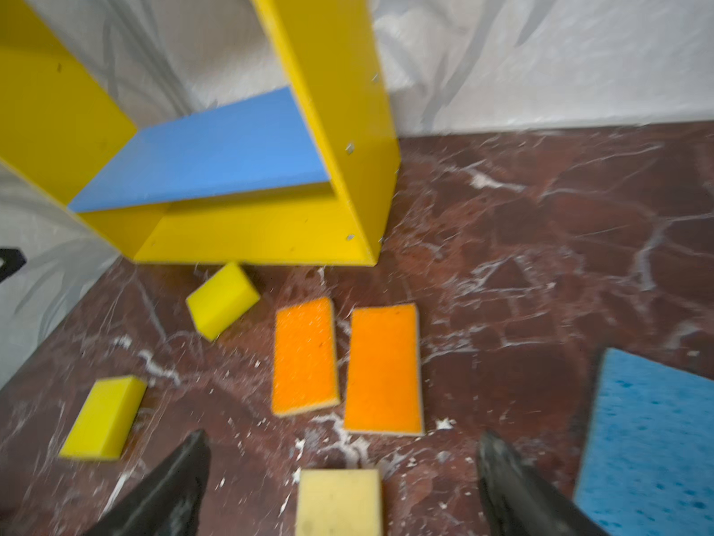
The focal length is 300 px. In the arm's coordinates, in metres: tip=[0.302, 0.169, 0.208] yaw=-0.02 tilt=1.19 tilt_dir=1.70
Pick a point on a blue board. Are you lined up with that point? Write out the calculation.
Blue board: at (668, 477)
Going straight down, the gripper lands at: (425, 500)
Gap right in the image: about 0.157 m
Gap up in the image: about 0.004 m
Image right, in the arm's axes = (cos(yaw), sin(yaw)) = (cos(-0.02), sin(-0.02)) = (1.000, -0.020)
Image up, in the arm's axes = (-sin(yaw), cos(yaw)) = (0.020, 1.000)
Move = gap right * image right + gap up * image up = 0.157 * (1.000, -0.020) + 0.004 * (0.020, 1.000) = (0.157, 0.001) m
Goal = tip + move = (0.302, 0.169) + (0.157, 0.001) = (0.459, 0.170) m
Distance to move = sqrt(0.157^2 + 0.001^2) = 0.157 m
Lined up (within 0.02 m)? 0.157 >= 0.02, so no
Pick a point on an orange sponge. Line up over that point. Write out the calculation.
Orange sponge: at (382, 397)
Going straight down, the gripper lands at: (425, 500)
Gap right in the image: about -0.022 m
Gap up in the image: about 0.071 m
Image right, in the arm's axes = (cos(yaw), sin(yaw)) = (cos(-0.02), sin(-0.02)) = (1.000, -0.020)
Image up, in the arm's axes = (-sin(yaw), cos(yaw)) = (0.020, 1.000)
Move = gap right * image right + gap up * image up = -0.022 * (1.000, -0.020) + 0.071 * (0.020, 1.000) = (-0.021, 0.071) m
Goal = tip + move = (0.302, 0.169) + (-0.021, 0.071) = (0.281, 0.240) m
Distance to move = sqrt((-0.021)^2 + 0.071^2) = 0.074 m
Lined up before the move (within 0.02 m)? 0.074 >= 0.02, so no
